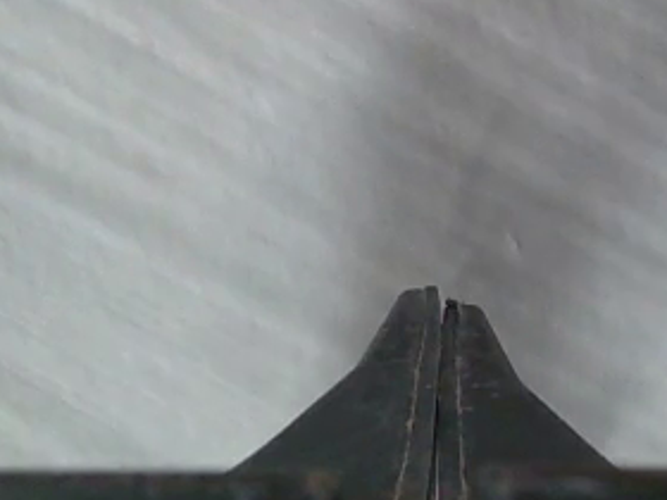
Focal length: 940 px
distance camera pixel <618, 129>
(in cm) Number only.
14.8

What is the true 3D distance from pixel <465, 370> to pixel <534, 10> (cm)? Number only.
6.7

Estimate the true distance between pixel <618, 129> and pixel <379, 91>. (in cm) Number only.
4.0

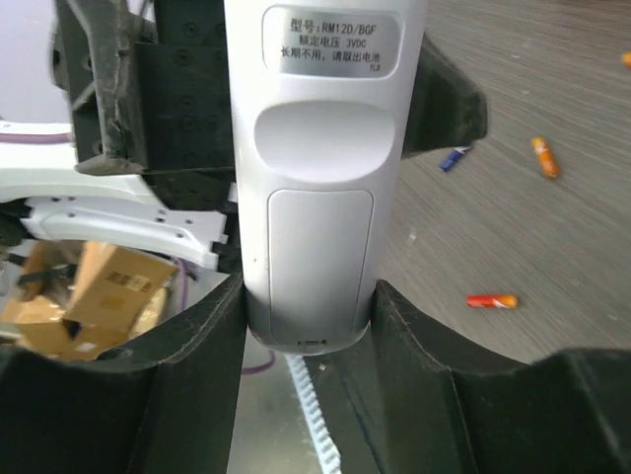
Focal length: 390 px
distance camera pixel <486, 336>
(in cm) Number only.
32.8

What is the true 3D distance from pixel <102, 35> to pixel <557, 298> (cm)? Number only.
33.1

Estimate the true distance between pixel <346, 142> and pixel <158, 45>. (in cm) Number only.
9.8

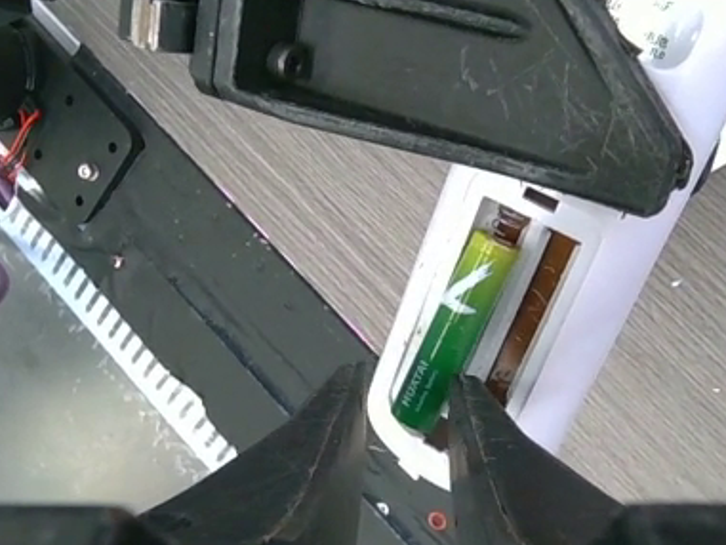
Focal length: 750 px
distance camera pixel <342, 464>
(in cm) Number only.
10.6

What is the true 3D distance from pixel <629, 210> to pixel <624, 363> (cm)? Number only.
22.4

Estimate the true distance between pixel <342, 464> and pixel <262, 40>. (in cm) Number only.
7.8

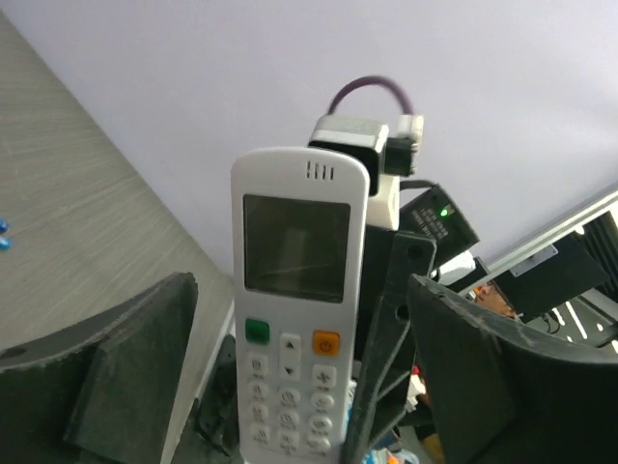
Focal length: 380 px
distance camera pixel <388, 236>
(in cm) Number only.
21.0

What is the true 3D distance from pixel <98, 122> to pixel <438, 79> (cm)? Number only.
63.4

Estimate the true distance between pixel <388, 236> and pixel <383, 101>. (in cm) Number only.
57.6

